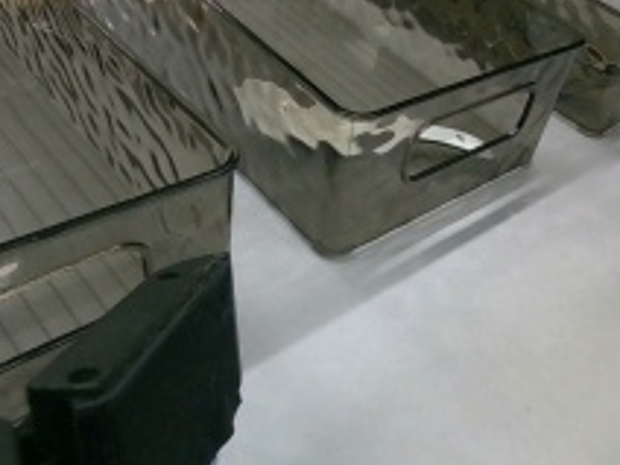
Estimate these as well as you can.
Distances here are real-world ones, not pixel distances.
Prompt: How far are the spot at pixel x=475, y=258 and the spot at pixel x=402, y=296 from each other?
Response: Looks like 1.8 inches.

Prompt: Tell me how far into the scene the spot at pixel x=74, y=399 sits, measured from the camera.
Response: I'd estimate 2.7 inches.

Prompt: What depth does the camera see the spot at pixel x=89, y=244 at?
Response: Somewhere near 7.3 inches.

